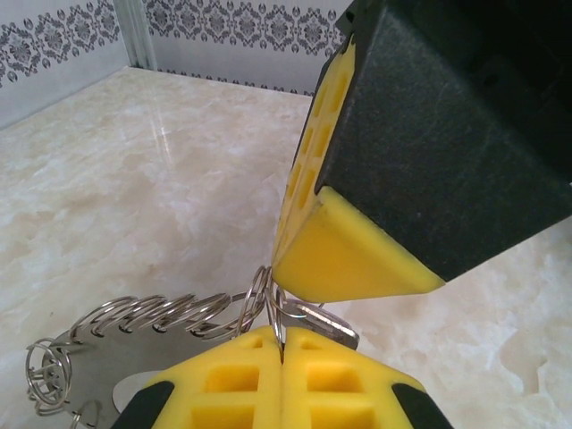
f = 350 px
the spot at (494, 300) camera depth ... 27.3 cm.
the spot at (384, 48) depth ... 6.2 cm.
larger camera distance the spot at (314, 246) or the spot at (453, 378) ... The spot at (453, 378).
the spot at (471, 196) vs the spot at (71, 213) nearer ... The spot at (471, 196).
